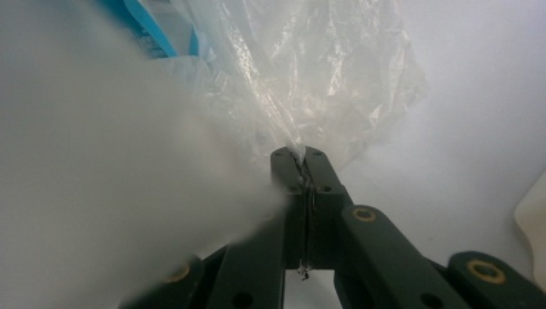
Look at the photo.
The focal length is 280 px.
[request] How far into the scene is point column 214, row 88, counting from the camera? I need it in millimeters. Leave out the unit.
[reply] 133
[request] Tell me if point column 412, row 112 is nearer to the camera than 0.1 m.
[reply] no
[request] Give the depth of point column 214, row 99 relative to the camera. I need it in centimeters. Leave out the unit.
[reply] 13.0
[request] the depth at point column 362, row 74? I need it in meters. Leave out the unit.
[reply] 0.128
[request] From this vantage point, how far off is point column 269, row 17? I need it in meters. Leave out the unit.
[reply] 0.148
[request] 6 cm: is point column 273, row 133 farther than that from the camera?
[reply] yes
